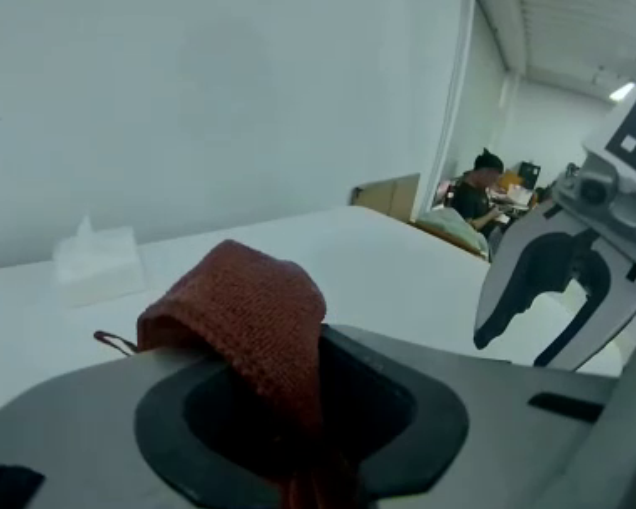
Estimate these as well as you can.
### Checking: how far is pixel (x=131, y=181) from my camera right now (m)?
Around 0.356 meters.

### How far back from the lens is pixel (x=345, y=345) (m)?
Around 0.095 meters.

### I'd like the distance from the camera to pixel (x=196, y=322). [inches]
Around 3.1 inches.

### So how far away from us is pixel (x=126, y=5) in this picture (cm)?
Around 19.5 centimeters.

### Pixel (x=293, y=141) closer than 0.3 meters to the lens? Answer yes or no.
No.

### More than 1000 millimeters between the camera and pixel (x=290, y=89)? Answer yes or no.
No.

